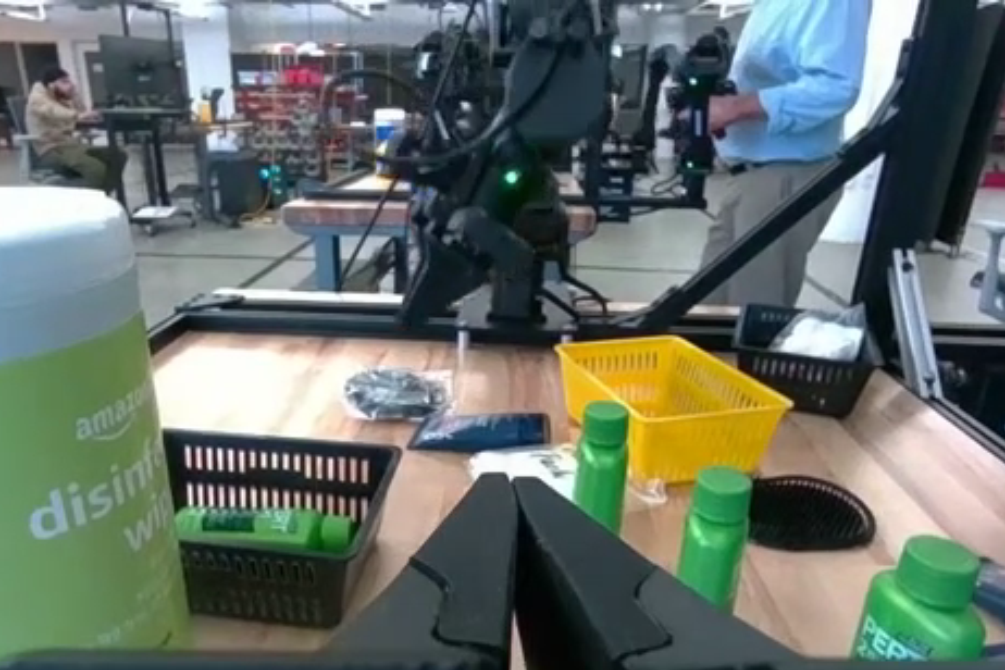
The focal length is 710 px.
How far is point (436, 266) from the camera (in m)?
0.54
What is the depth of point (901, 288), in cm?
73.0
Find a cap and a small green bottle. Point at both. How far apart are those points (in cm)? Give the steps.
Cap: pixel (936, 568), depth ~ 24.7 cm
Small green bottle: pixel (603, 453), depth ~ 37.0 cm
Difference across the image ~ 9.7 cm
Depth difference = 37.0 - 24.7 = 12.3 cm
Total distance = sqrt(difference across the image**2 + depth difference**2) = sqrt(9.7**2 + 12.3**2) = 15.7 cm
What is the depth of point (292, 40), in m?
3.97
